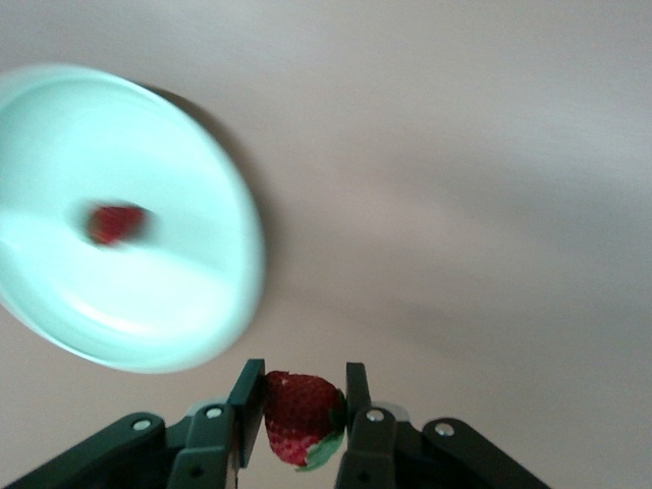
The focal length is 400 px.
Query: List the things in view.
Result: two strawberries, turquoise plate, black gripper, pale surface
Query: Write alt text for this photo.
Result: A black gripper holds a strawberry near a turquoise plate with another strawberry on it.
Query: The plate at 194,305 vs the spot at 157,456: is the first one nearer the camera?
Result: no
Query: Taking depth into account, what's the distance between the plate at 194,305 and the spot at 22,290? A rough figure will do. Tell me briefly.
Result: Straight line: 12cm.
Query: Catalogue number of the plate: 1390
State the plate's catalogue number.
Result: 1390
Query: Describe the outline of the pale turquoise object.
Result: It is round, like a shallow dish.
